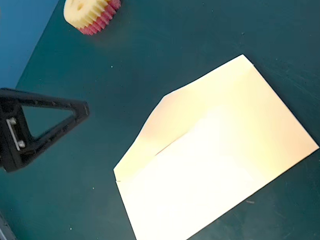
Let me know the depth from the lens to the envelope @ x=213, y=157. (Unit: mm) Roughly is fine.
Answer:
294 millimetres
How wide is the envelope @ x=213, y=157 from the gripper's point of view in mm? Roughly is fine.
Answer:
222 millimetres
